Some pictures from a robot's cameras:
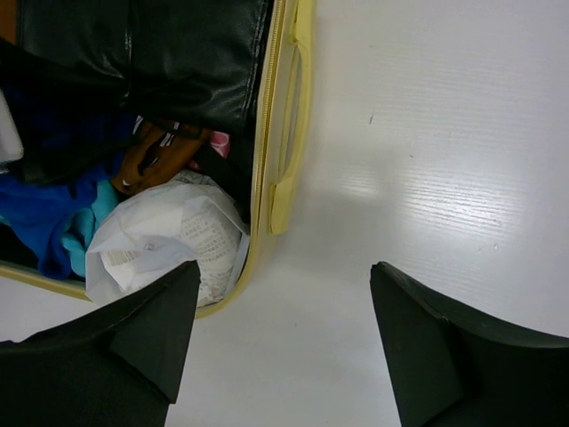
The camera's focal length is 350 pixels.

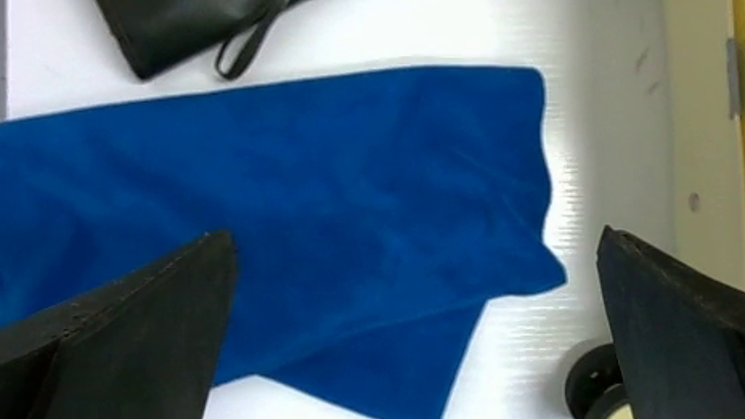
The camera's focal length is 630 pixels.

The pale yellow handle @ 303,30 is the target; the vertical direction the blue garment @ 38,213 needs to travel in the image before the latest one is up.
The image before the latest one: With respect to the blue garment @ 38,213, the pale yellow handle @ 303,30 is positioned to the right in the frame.
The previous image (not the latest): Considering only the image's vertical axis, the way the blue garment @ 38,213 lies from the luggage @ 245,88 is down.
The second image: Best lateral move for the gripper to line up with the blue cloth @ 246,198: left.
